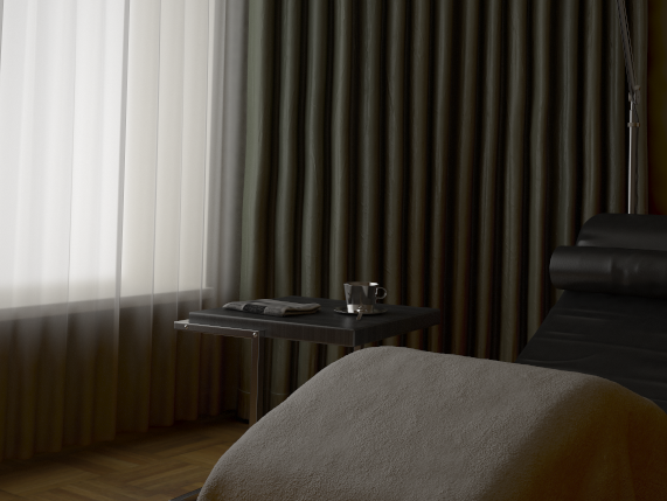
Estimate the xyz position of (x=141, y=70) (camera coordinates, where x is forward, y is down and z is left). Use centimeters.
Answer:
(344, -60, 64)

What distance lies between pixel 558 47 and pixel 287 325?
179 cm

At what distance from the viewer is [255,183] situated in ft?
12.2

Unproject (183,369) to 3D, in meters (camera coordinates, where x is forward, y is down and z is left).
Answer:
(3.68, 0.41, 0.51)

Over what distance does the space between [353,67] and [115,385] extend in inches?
54.8

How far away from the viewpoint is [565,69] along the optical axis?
12.5ft

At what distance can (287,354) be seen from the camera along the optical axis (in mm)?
3778

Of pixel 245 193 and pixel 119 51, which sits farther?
pixel 245 193

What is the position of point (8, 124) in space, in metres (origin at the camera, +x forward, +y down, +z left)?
(3.07, -0.37, 0.95)

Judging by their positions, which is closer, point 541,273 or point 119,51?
point 119,51

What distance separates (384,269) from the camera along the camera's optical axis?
379 centimetres

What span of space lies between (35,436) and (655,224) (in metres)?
1.96

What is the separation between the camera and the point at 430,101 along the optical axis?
12.6 ft

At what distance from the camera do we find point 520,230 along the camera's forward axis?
12.7ft

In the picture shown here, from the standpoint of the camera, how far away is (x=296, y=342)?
3835mm

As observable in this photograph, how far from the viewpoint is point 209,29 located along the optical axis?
12.0 feet

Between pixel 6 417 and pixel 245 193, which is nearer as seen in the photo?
pixel 6 417

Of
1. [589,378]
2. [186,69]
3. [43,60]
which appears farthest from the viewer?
[186,69]

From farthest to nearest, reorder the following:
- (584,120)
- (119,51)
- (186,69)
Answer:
(584,120) → (186,69) → (119,51)

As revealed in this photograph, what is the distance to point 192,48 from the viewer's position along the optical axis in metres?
3.60

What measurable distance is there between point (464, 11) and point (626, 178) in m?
0.90

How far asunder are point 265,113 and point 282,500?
79.7 inches

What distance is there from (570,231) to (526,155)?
0.34 m
